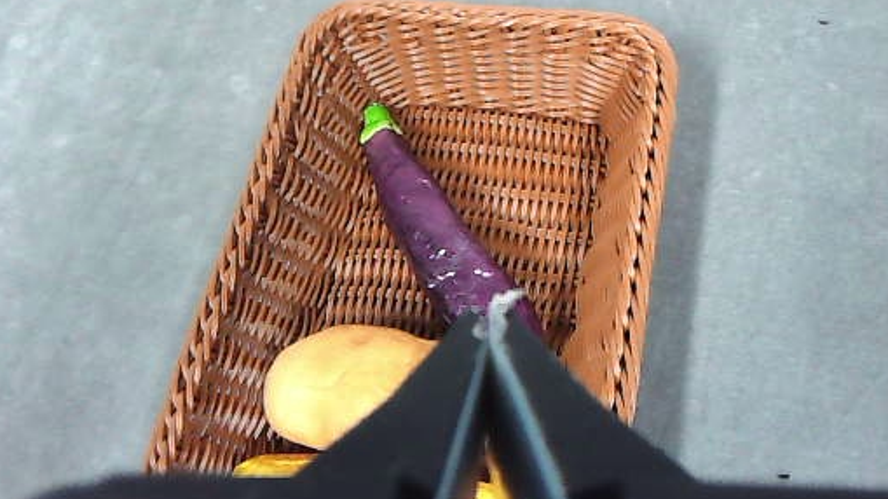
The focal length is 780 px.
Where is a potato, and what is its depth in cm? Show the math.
Location: (348, 382)
Endpoints: (273, 426), (391, 328)
Apparent size = √((391 - 273)² + (426 - 328)²) = 153 px
Physical size ≈ 6.2 cm
Depth = focal length · physical size / apparent size = 780 · 6.2 / 153 = 31.6 cm
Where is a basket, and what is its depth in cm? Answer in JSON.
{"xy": [641, 196], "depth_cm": 35.0}
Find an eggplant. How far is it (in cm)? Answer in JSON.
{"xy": [430, 225], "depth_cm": 36.4}
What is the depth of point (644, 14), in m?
0.46
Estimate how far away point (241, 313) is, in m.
0.36
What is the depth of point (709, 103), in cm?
43.0
